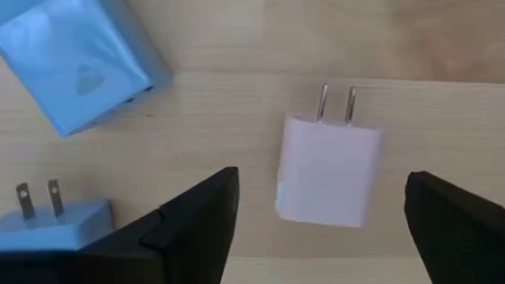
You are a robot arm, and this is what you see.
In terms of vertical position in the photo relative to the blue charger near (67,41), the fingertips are further down.
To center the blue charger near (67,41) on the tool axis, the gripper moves 9.6 cm to the left and 4.2 cm up.
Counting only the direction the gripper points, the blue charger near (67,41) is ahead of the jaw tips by 3.0 cm.
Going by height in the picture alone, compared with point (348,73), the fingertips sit lower.
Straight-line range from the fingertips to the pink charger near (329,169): 3.0 cm.
